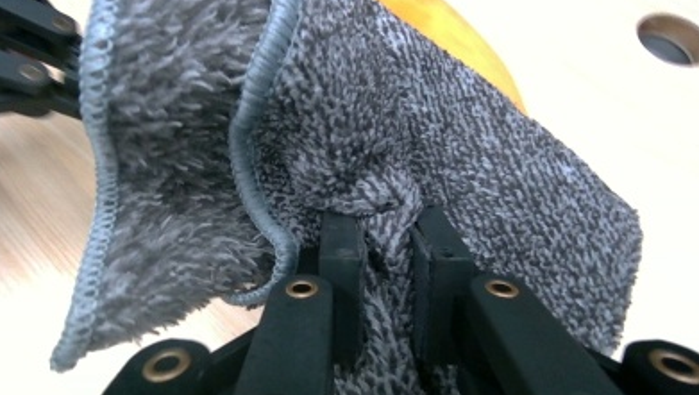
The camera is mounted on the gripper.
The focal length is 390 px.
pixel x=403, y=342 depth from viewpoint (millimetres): 81
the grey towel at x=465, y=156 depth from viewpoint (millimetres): 103
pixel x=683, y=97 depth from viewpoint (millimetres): 252
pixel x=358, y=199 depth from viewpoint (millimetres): 91
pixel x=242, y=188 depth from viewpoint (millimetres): 90
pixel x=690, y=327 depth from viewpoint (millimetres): 189
